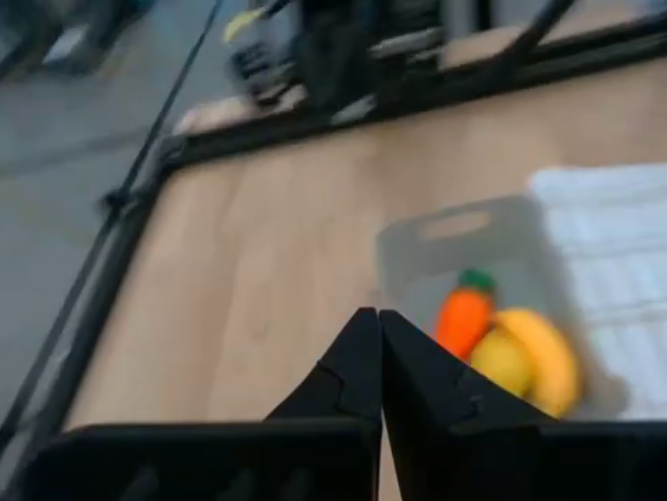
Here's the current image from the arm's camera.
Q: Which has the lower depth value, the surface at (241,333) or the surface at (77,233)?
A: The surface at (241,333).
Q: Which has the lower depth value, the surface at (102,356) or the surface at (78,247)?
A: The surface at (102,356).
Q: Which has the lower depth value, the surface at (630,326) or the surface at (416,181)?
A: The surface at (630,326).
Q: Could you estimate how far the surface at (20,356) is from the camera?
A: 180.3 centimetres.
